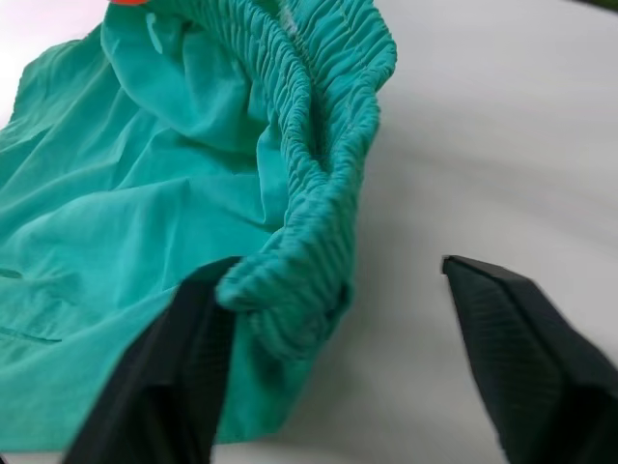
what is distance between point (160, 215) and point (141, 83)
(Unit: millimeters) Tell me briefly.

A string stretched from point (160, 215) to point (141, 83) would measure 71 mm.

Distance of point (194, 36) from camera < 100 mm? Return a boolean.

false

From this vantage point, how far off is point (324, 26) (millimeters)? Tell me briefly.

Relative to the camera, point (324, 26) sits at a depth of 114 mm.

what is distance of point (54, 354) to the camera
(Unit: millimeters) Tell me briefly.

Point (54, 354) appears at a camera distance of 140 mm.

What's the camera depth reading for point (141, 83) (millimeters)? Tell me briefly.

The estimated depth of point (141, 83) from the camera is 176 mm.

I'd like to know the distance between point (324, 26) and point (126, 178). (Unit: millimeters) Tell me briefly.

Between point (324, 26) and point (126, 178), the distance is 114 mm.

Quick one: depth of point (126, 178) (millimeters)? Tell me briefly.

In camera coordinates, point (126, 178) has a depth of 175 mm.

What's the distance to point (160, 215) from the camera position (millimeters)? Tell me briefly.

Relative to the camera, point (160, 215) sits at a depth of 150 mm.

